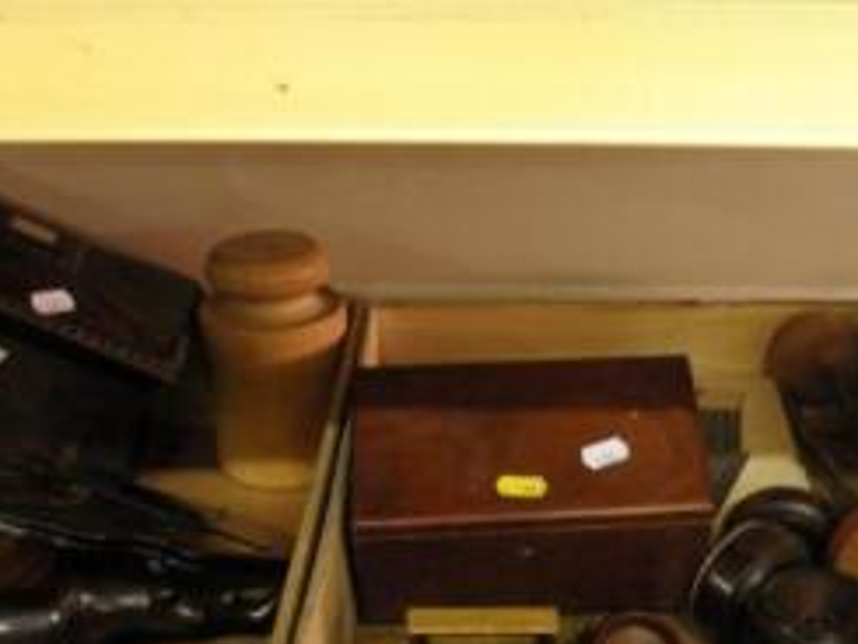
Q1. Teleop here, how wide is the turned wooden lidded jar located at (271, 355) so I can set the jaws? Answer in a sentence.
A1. The turned wooden lidded jar located at (271, 355) measures 70 mm across.

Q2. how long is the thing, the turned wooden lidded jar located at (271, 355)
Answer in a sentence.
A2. Taking its longest dimension, the turned wooden lidded jar located at (271, 355) measures about 143 mm.

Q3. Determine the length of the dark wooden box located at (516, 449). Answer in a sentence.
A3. The object referred to as the dark wooden box located at (516, 449) is roughly 183 mm long.

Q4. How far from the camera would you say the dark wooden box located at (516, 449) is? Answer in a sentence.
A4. The distance from the camera to the dark wooden box located at (516, 449) is 940 mm.

